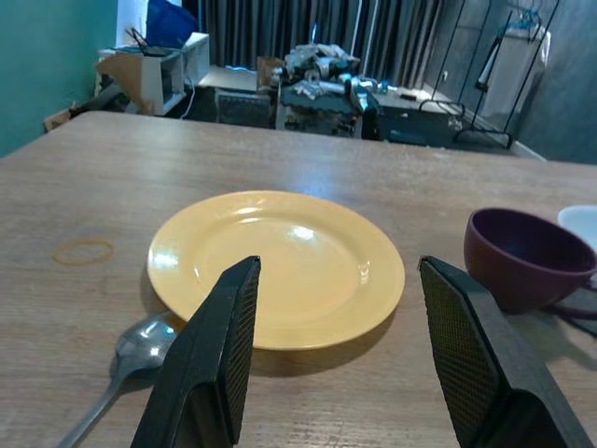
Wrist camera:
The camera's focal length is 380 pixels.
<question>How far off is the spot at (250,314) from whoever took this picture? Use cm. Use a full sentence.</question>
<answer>The estimated depth of the spot at (250,314) from the camera is 9.1 cm.</answer>
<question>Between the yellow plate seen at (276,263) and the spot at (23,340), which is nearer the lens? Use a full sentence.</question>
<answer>From the camera's viewpoint, the closer of the spot at (23,340) and the yellow plate seen at (276,263) is the spot at (23,340).</answer>
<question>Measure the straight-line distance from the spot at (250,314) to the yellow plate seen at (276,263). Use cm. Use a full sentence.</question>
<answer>The straight-line distance between the spot at (250,314) and the yellow plate seen at (276,263) is 22.3 cm.</answer>
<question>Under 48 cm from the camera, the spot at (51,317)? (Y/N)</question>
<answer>Y</answer>
